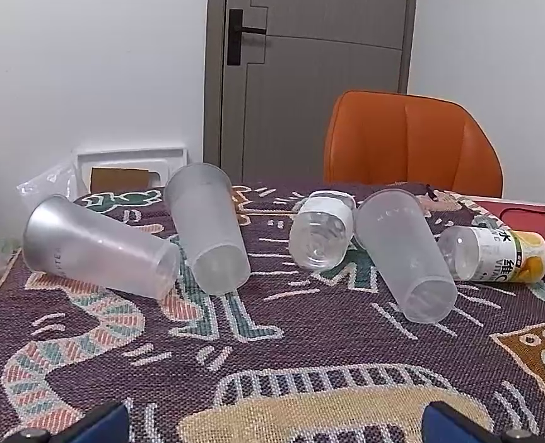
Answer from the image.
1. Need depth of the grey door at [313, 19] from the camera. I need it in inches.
approximately 72.3 in
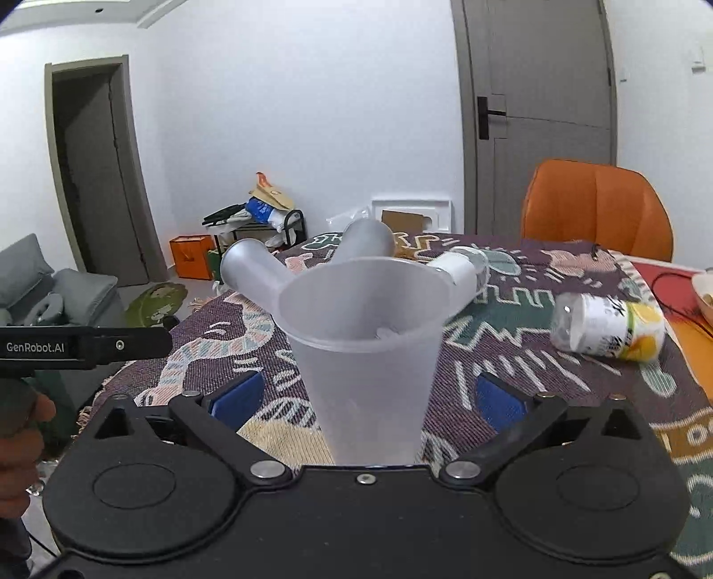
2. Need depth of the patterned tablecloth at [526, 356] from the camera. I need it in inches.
approximately 12.3 in
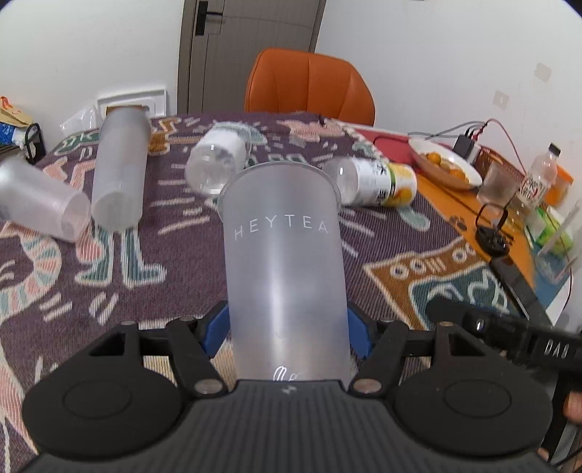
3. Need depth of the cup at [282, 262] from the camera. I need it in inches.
approximately 4.8 in
